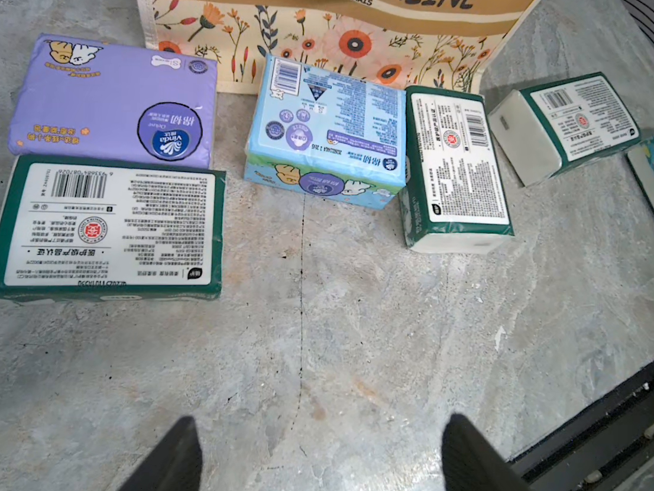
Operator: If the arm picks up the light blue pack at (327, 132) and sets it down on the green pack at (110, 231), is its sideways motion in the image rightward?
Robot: No
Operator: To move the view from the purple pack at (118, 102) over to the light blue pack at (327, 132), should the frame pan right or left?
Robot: Right
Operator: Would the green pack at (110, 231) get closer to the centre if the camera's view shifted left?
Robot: Yes
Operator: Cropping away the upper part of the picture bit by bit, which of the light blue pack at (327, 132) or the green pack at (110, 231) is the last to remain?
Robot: The green pack
